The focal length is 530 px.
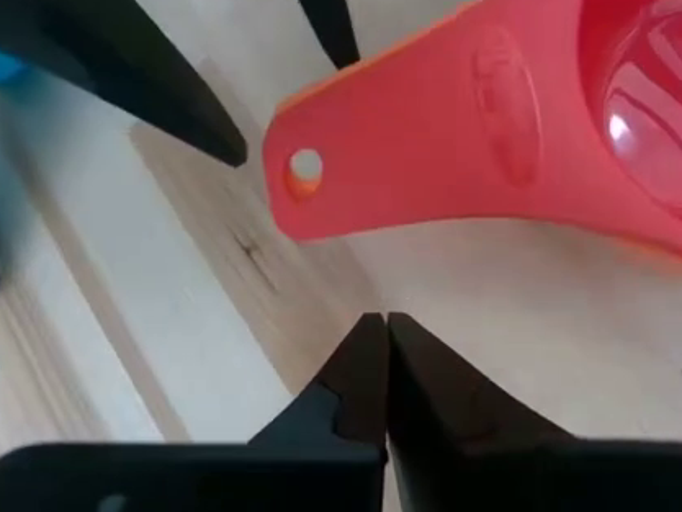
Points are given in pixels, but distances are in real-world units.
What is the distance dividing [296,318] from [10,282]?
0.108m

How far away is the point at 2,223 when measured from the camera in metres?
0.186

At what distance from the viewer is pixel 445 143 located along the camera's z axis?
3.14 inches

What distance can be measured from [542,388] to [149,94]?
0.120m

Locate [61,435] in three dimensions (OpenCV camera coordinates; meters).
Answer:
(-0.096, 0.062, 0.180)

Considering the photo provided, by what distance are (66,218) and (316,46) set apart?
0.103 meters

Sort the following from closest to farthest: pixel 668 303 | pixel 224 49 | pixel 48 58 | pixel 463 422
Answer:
pixel 463 422
pixel 48 58
pixel 668 303
pixel 224 49

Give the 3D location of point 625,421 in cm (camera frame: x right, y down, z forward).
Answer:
(7.3, 4.2, 13.8)

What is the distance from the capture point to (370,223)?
0.092 metres

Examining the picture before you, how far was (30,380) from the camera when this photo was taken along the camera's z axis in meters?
0.183

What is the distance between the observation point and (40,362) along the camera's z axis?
18.2cm

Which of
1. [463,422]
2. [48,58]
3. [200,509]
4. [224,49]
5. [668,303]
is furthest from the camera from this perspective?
[224,49]

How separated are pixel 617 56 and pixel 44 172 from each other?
17.9 cm

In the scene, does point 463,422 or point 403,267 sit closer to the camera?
point 463,422

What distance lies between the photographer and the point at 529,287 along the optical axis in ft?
0.471

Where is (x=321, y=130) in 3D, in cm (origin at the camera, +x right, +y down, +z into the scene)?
(-0.4, -2.3, 9.5)

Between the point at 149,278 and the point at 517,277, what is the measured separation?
0.371 ft

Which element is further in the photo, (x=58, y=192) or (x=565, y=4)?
(x=58, y=192)

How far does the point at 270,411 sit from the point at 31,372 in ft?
0.294

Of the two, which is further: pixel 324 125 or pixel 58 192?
pixel 58 192

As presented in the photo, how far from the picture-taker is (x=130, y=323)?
173mm

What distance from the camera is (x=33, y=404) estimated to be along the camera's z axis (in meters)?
0.183

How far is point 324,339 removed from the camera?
15.7 cm
